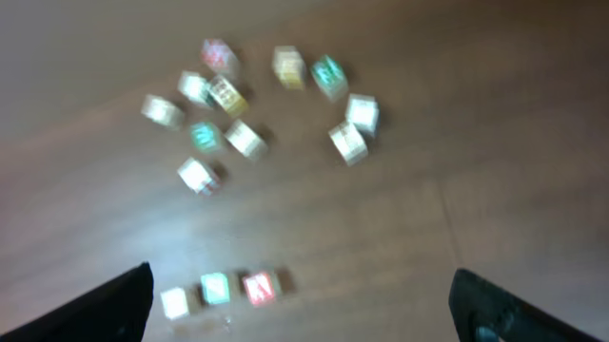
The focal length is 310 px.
Need depth of the stray cube at (x=347, y=139) from the camera. [m] Digits only. -> 0.366
Need depth of the green-faced cube at (x=326, y=70) from the camera. [m] Digits only. -> 0.391
Need depth of the plain whitish cube at (x=363, y=109) from the camera. [m] Digits only. -> 0.369
is the green-faced cube at (x=326, y=70) thinner than 0.077 metres across
Yes or no? -> yes
Can you tell whether the stray cube at (x=347, y=139) is broader than 0.08 metres? Yes or no? -> no
Roughly how long would you say the green-faced cube at (x=326, y=70) is in m? Digits only. -> 0.054
